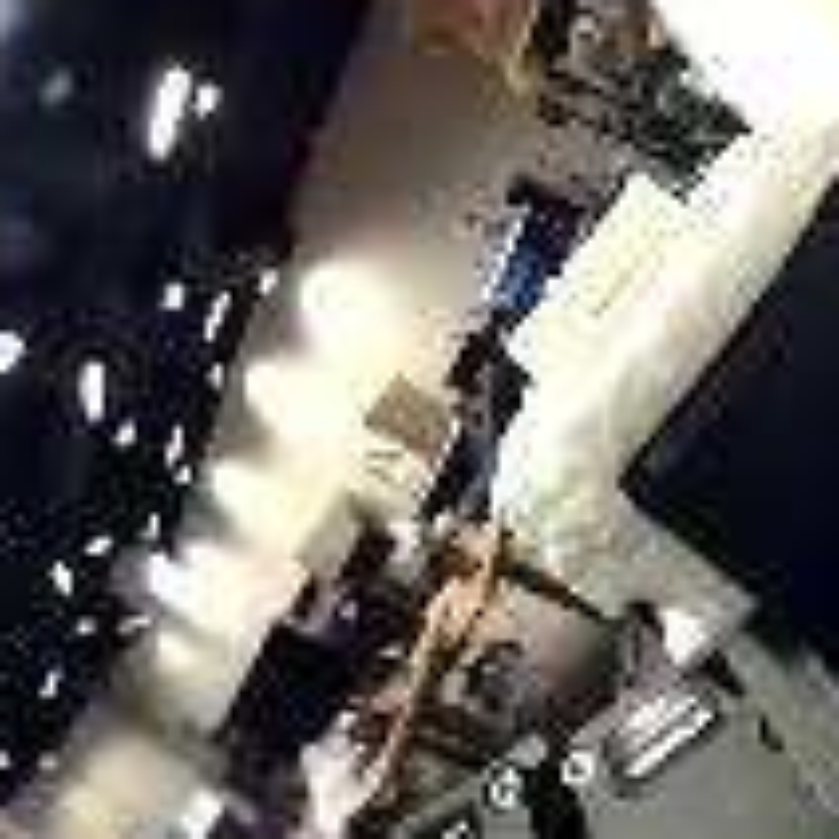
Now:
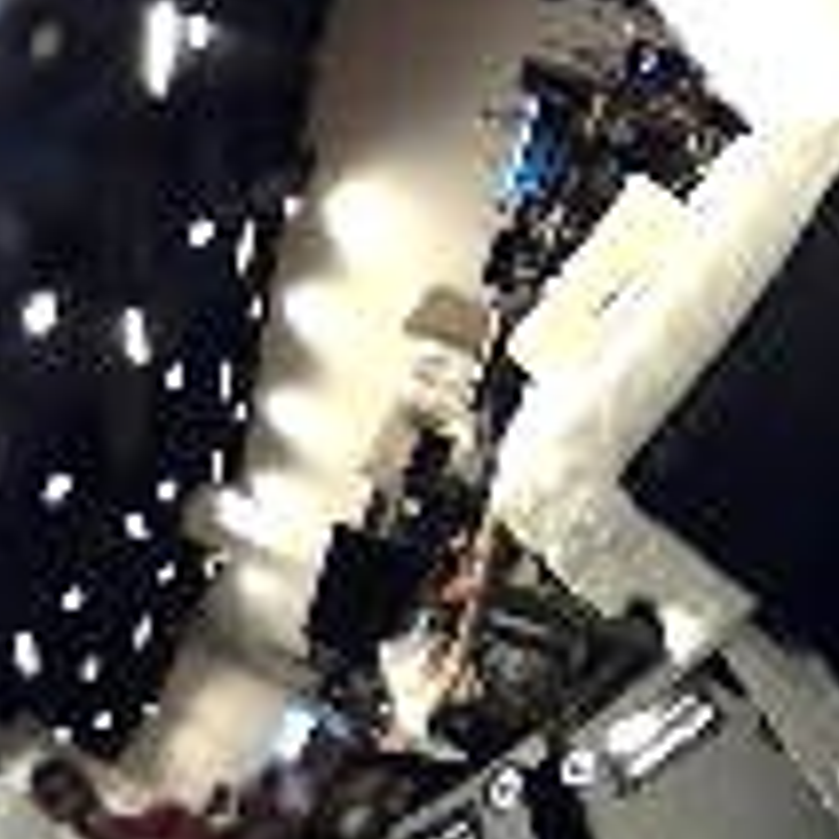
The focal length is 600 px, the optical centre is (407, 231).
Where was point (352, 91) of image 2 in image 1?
[343, 178]
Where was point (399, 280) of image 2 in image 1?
[365, 371]
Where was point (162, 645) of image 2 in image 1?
[70, 699]
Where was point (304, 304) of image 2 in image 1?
[265, 380]
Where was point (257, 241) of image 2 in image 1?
[228, 312]
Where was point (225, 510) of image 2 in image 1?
[154, 573]
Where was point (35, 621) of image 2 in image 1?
out of view
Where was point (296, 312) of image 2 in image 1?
[256, 386]
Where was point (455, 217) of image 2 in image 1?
[428, 318]
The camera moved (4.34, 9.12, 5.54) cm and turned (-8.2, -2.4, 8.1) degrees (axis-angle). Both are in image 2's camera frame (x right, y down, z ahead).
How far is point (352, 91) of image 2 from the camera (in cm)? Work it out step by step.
Match in image 1: (343, 178)
Lens distortion: small
Without the rotation = (343, 178) rotated by (8.2, 2.4, -8.1) degrees = (354, 98)
Shift in y = 98 - 91 = 7 px, too small to triangulate
Depth by eye ≈ 614.7 cm
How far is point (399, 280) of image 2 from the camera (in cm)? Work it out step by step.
Match in image 1: (365, 371)
Lens distortion: small
Without the rotation = (365, 371) rotated by (8.2, 2.4, -8.1) degrees = (404, 286)
Shift in y = 286 - 280 = 6 px, too small to triangulate
Depth by eye ≈ 621.1 cm
